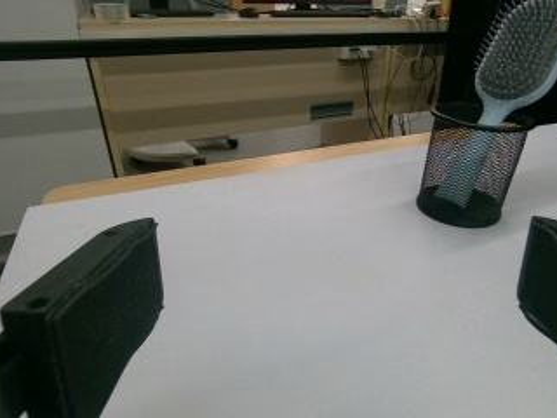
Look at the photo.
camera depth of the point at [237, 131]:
60 inches
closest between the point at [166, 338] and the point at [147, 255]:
the point at [147, 255]
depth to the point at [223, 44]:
42 inches
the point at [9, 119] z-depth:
47 inches
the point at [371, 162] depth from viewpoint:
19 inches
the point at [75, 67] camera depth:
48 inches
